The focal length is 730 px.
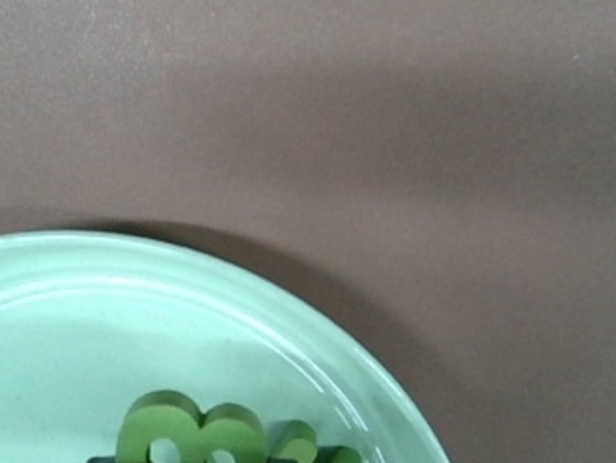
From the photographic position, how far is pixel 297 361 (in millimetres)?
191

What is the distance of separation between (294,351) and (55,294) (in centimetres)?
6.6

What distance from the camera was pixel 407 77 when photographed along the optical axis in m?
0.181

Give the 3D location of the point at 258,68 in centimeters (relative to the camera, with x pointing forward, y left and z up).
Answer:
(18.1, 1.3, 4.1)

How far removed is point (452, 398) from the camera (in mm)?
200

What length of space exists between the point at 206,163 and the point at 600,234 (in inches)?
3.97

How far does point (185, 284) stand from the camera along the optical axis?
0.597ft

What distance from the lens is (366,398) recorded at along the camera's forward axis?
18.6 cm

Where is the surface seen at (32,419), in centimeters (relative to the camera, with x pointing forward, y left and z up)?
(20.1, 8.0, -5.4)

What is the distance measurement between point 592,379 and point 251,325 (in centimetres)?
9.2

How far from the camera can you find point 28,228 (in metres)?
0.191

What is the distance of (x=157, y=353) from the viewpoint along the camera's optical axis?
0.194 m

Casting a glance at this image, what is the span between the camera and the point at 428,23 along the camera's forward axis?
0.584ft

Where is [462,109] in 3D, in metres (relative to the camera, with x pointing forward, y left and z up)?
(0.182, -0.037, 0.030)

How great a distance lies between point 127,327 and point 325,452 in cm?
6.4

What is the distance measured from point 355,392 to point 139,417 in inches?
2.34

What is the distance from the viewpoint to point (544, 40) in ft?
0.586

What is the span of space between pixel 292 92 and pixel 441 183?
4.4cm
